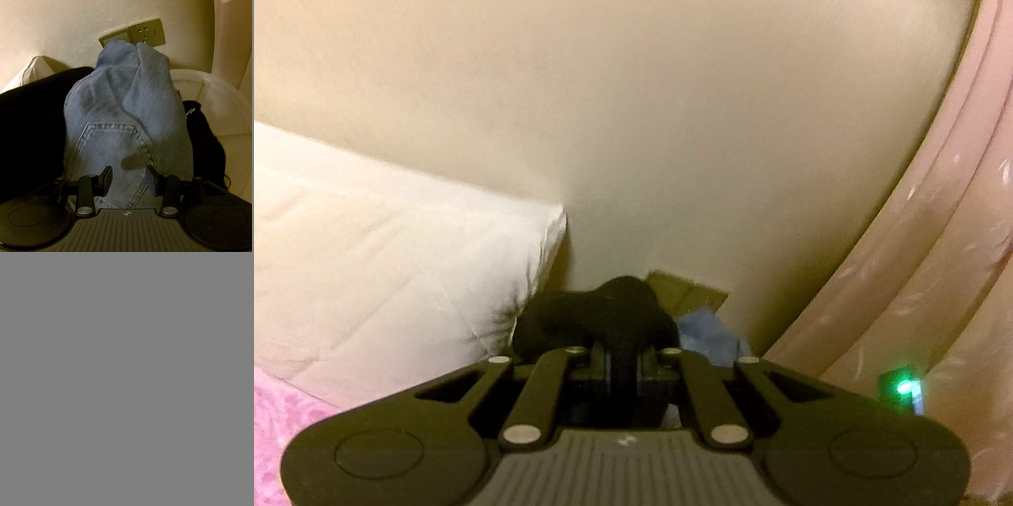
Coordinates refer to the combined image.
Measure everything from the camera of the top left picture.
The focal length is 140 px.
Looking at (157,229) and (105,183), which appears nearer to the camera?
(157,229)

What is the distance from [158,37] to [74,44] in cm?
20.1

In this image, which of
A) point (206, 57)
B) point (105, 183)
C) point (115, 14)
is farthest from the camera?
point (206, 57)

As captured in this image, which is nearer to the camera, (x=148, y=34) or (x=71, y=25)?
(x=71, y=25)

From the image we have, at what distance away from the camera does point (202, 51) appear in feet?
1.126

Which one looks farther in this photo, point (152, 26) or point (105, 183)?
point (152, 26)

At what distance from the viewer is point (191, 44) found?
32.4 cm

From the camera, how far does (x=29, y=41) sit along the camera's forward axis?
0.772 feet

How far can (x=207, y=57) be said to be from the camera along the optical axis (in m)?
0.360

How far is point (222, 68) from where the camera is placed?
1.078ft

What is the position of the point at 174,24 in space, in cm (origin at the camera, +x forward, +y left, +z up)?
(27.2, -11.3, 24.3)

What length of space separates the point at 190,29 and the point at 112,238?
0.409m

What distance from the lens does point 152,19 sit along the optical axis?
26.0 centimetres

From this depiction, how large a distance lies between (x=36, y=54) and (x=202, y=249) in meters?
0.402

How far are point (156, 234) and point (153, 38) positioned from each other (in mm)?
370

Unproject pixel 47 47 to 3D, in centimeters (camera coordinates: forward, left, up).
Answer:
(26.7, 18.2, 18.5)

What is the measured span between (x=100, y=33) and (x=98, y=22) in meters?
0.028

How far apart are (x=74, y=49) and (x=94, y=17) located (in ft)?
0.297

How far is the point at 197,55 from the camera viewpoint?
35.5cm

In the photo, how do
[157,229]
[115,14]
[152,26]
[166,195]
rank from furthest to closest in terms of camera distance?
[152,26] → [115,14] → [166,195] → [157,229]

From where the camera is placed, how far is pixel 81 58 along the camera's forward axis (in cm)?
31.9

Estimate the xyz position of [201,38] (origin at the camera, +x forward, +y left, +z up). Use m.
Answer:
(0.304, -0.202, 0.240)

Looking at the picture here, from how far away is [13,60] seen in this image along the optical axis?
0.257 metres
